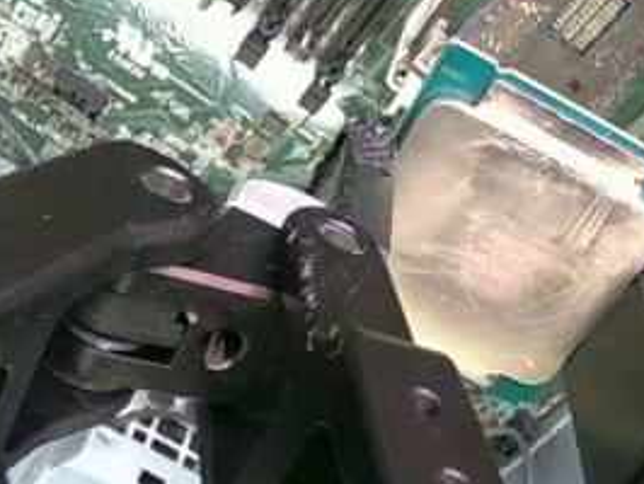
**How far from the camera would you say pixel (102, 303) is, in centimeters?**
10.2

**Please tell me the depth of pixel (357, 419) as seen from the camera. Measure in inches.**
3.2

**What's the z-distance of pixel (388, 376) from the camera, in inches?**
3.4

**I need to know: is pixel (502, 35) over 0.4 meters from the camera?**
no

